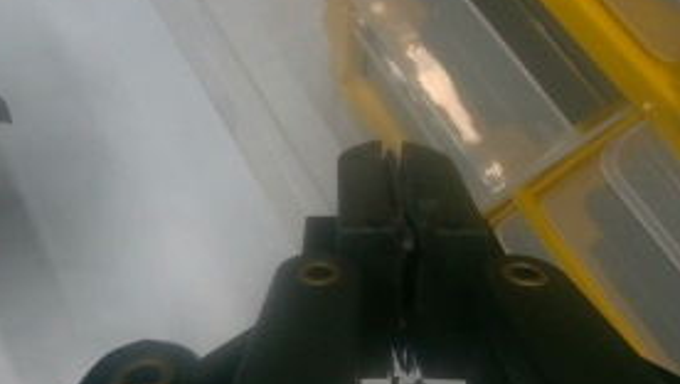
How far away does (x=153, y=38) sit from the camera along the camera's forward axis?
0.367 m

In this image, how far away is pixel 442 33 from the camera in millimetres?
193

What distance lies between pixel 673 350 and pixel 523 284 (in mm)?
157

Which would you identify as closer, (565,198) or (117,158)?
(565,198)

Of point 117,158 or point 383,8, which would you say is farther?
point 117,158

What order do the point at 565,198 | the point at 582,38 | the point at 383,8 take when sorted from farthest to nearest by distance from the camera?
the point at 383,8
the point at 565,198
the point at 582,38

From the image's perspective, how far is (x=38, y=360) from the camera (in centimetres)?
31.1

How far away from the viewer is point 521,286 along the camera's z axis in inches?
2.78

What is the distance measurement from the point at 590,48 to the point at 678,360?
0.121m

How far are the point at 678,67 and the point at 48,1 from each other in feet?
1.294

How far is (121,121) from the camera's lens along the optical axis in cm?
35.0

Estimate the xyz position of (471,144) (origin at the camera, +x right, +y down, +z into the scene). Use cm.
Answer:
(5.4, -2.0, 21.8)

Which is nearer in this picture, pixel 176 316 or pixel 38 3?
pixel 176 316

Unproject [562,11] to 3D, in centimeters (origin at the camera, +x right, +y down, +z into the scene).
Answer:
(6.0, -4.9, 14.2)

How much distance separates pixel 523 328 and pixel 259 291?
0.274 m

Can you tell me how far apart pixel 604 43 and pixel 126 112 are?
0.302m

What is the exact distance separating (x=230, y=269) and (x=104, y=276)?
75 millimetres

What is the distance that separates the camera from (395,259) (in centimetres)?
8.1

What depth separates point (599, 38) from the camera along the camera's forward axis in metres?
0.137

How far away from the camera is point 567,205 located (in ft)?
0.660

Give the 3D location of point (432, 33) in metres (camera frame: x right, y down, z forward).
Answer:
(0.035, -0.060, 0.200)

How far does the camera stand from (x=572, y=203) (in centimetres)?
19.7

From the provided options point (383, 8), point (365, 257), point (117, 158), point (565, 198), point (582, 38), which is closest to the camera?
point (365, 257)
